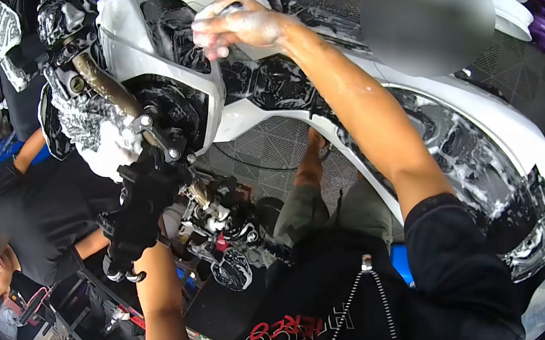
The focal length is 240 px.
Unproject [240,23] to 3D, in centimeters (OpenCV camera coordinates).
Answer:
(-3.6, -16.9, 23.4)

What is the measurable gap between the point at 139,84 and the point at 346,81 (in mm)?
333

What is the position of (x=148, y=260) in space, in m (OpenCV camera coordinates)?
(-0.200, 0.147, 0.327)

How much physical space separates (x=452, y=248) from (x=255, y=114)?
595 mm

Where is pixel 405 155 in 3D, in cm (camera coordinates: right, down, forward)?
(16.8, -1.9, 26.6)

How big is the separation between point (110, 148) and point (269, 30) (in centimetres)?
25.5

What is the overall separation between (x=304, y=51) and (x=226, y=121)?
1.416 feet

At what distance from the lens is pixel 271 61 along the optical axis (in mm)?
564

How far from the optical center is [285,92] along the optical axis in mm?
625

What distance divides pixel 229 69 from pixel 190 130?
0.297 m

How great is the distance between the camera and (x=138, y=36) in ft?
0.869

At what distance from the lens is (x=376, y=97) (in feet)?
0.880

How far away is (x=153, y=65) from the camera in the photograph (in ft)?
0.916

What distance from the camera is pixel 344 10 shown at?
0.941 m

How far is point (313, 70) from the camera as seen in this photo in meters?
0.289

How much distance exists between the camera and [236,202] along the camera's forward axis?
378mm

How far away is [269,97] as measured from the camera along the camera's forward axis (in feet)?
2.063
